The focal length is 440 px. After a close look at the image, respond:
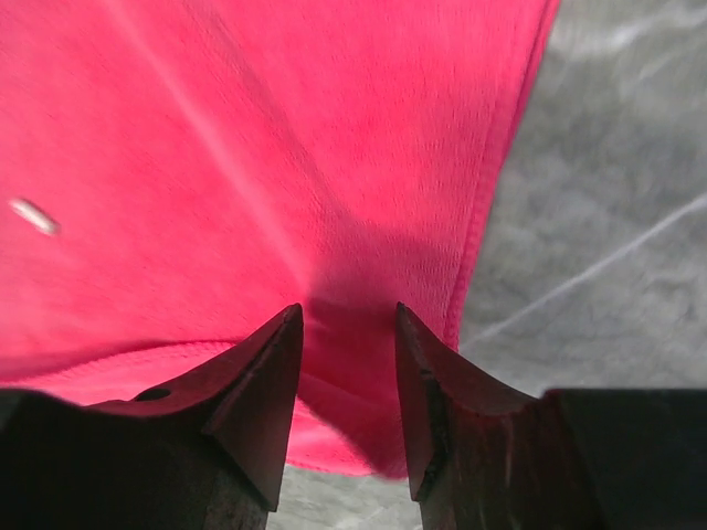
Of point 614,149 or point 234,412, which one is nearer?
point 234,412

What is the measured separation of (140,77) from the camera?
12.9 cm

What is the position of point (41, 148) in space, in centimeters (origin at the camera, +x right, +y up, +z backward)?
(-10.5, 3.7, -14.1)

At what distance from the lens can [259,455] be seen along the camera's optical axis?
0.09 meters

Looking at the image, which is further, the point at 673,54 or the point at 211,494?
the point at 673,54

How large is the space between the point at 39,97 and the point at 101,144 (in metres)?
0.02

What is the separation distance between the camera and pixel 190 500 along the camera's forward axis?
2.47 inches

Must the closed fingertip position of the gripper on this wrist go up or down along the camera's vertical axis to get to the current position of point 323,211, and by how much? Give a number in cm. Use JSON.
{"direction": "up", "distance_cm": 3.5}

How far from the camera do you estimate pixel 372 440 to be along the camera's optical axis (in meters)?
0.18

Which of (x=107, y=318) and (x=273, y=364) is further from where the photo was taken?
(x=107, y=318)

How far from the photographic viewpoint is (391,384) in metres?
0.17

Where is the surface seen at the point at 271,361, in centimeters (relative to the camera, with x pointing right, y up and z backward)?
(-2.1, -2.3, -10.2)

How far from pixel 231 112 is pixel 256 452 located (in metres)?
0.10

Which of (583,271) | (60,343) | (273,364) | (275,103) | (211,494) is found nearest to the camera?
(211,494)

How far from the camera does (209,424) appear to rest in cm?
6.4

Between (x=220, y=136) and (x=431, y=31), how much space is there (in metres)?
0.07

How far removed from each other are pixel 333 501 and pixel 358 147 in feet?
0.58

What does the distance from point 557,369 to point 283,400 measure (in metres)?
0.11

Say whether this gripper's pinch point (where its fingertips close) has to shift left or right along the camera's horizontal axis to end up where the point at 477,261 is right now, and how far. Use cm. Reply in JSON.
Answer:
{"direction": "right", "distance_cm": 4.6}

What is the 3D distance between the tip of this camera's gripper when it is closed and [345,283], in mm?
12

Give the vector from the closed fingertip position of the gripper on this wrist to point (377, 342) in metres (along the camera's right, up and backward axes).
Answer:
(0.011, -0.011, -0.013)

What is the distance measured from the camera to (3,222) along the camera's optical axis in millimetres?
154

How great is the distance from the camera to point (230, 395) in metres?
0.08

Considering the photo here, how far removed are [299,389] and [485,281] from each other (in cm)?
8.3

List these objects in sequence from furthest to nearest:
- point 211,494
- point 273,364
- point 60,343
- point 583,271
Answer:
point 60,343, point 583,271, point 273,364, point 211,494

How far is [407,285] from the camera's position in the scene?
15.2 cm

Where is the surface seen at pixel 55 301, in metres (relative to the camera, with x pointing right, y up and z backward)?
(-0.119, -0.015, -0.167)
